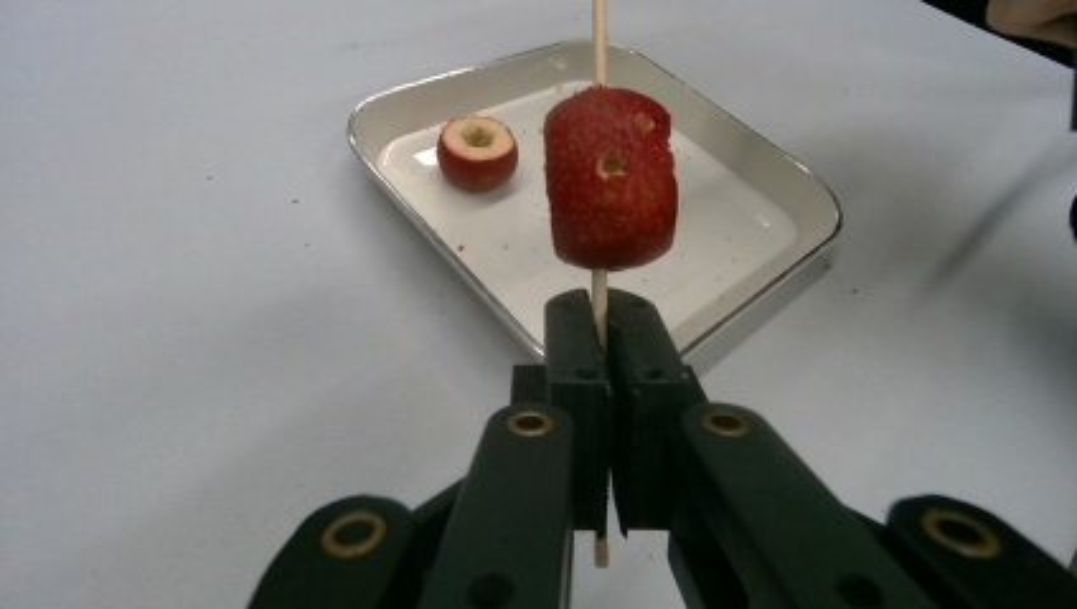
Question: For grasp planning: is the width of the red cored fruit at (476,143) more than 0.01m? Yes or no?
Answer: yes

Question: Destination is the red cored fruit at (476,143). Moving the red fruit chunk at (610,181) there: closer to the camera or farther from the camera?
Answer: farther

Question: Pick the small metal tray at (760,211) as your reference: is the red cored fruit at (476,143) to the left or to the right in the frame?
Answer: left

